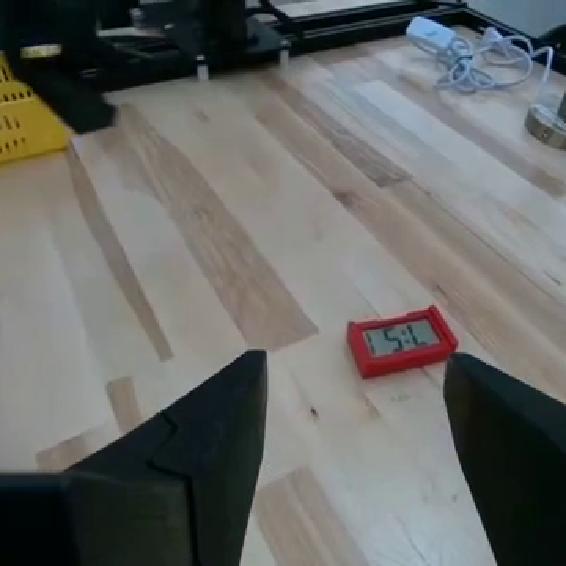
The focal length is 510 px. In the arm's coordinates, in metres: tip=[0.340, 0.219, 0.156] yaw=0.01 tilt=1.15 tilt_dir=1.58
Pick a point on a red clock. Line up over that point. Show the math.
Red clock: at (401, 343)
Where the gripper would land: below the image
Gap right in the image ≈ 0.046 m
Gap up in the image ≈ 0.134 m
Image right, in the arm's axes = (cos(yaw), sin(yaw)) = (cos(0.01), sin(0.01)) = (1.000, 0.010)
Image up, in the arm's axes = (-sin(yaw), cos(yaw)) = (-0.010, 1.000)
Move = gap right × image right + gap up × image up = 0.046 × (1.000, 0.010) + 0.134 × (-0.010, 1.000) = (0.045, 0.134) m
Goal = tip + move = (0.340, 0.219) + (0.045, 0.134) = (0.385, 0.353) m
Distance to move = √(0.045² + 0.134²) = 0.141 m
Lined up to begin with (within 0.02 m)? 0.141 ≥ 0.02, so no
